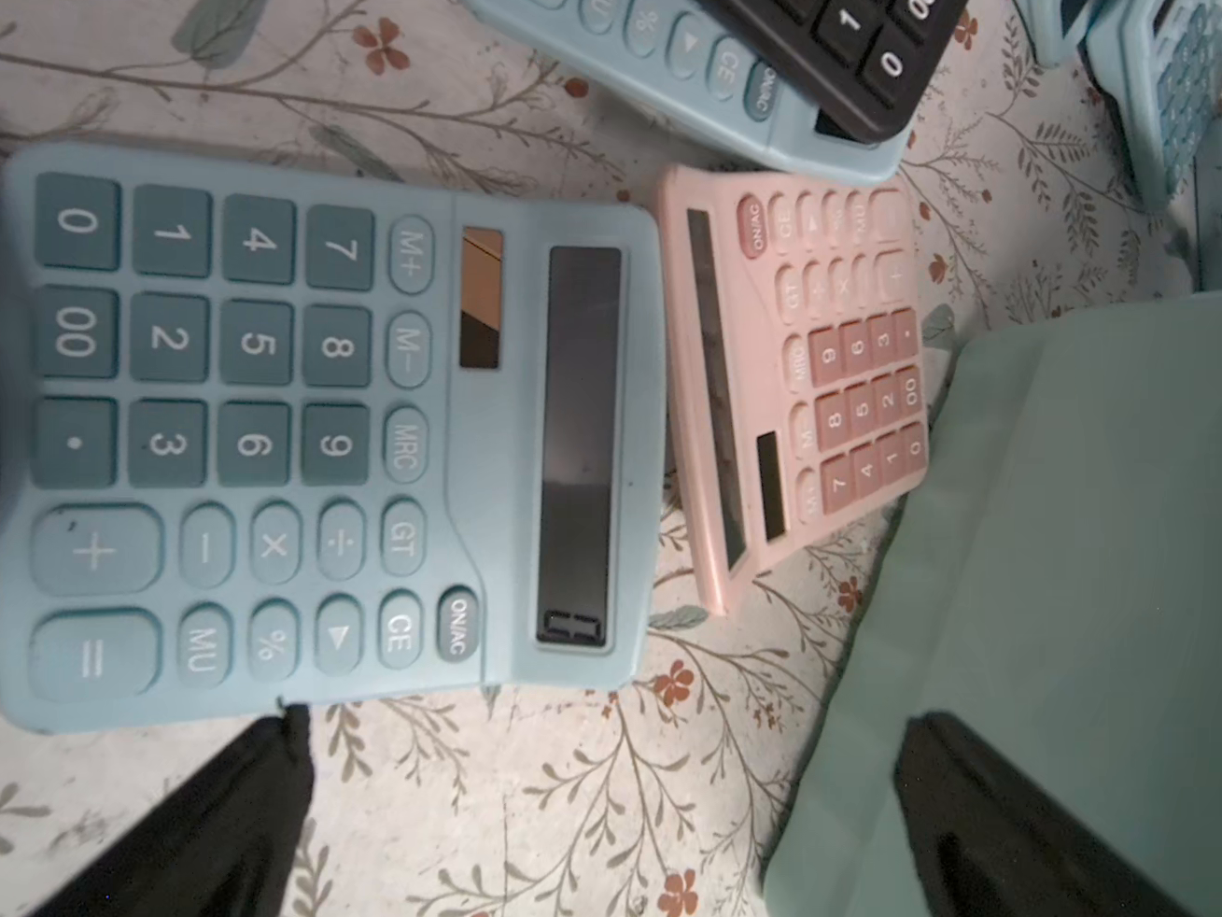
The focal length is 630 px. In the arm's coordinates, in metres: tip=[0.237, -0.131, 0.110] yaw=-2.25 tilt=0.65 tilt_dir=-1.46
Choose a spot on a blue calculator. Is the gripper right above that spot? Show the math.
Blue calculator: pixel (302, 433)
Spot straight below the gripper: (460, 597)
Error right in the image ≈ -0.035 m
Error up in the image ≈ 0.040 m
Image right, in the arm's axes = (cos(yaw), sin(yaw)) = (cos(-2.25), sin(-2.25)) = (-0.628, -0.778)
Image up, in the arm's axes = (-sin(yaw), cos(yaw)) = (0.778, -0.628)
Move = error right * image right + error up * image up = -0.035 * (-0.628, -0.778) + 0.040 * (0.778, -0.628) = (0.053, 0.002) m
Target = tip + move = (0.237, -0.131) + (0.053, 0.002) = (0.290, -0.129) m
Distance to move = sqrt(0.053^2 + 0.002^2) = 0.053 m
Lined up (within 0.02 m)? 0.053 >= 0.02, so no
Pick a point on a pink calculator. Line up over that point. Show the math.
Pink calculator: pixel (795, 375)
Spot straight below the gripper: (460, 597)
Error right in the image ≈ 0.111 m
Error up in the image ≈ 0.051 m
Image right, in the arm's axes = (cos(yaw), sin(yaw)) = (cos(-2.25), sin(-2.25)) = (-0.628, -0.778)
Image up, in the arm's axes = (-sin(yaw), cos(yaw)) = (0.778, -0.628)
Move = error right * image right + error up * image up = 0.111 * (-0.628, -0.778) + 0.051 * (0.778, -0.628) = (-0.030, -0.118) m
Target = tip + move = (0.237, -0.131) + (-0.030, -0.118) = (0.207, -0.249) m
Distance to move = sqrt((-0.030)^2 + (-0.118)^2) = 0.122 m
Lined up before moving (within 0.02 m)? 0.122 >= 0.02, so no
